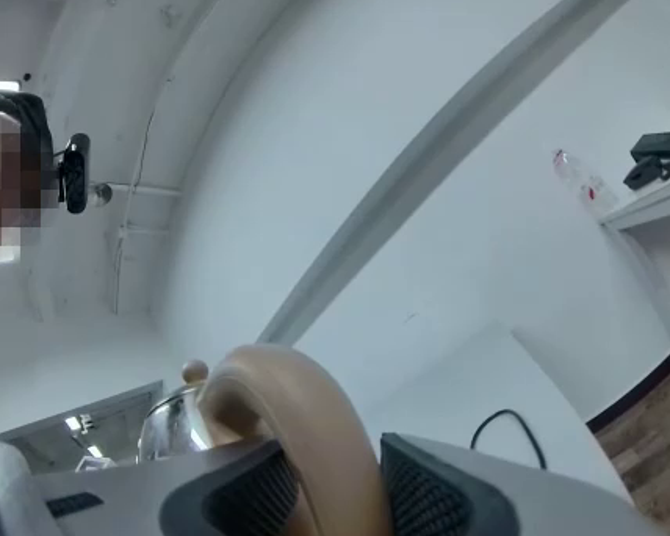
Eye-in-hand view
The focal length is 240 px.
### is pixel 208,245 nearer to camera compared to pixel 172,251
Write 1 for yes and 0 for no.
1

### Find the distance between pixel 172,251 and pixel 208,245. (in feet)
2.3

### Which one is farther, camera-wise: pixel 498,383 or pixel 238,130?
pixel 238,130

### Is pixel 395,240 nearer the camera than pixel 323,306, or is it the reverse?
pixel 395,240

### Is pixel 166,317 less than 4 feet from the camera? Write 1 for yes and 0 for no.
0

